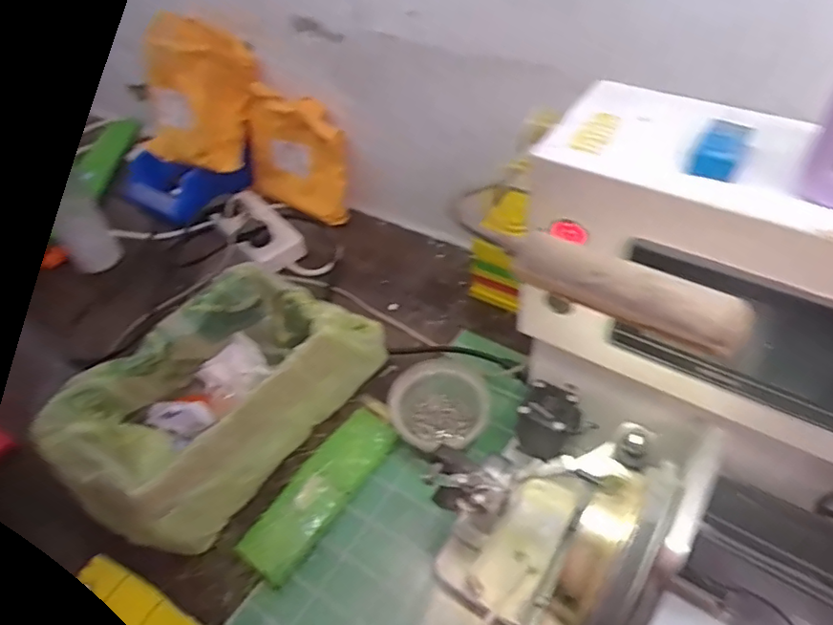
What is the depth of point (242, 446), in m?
0.55
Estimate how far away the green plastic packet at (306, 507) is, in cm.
56.4
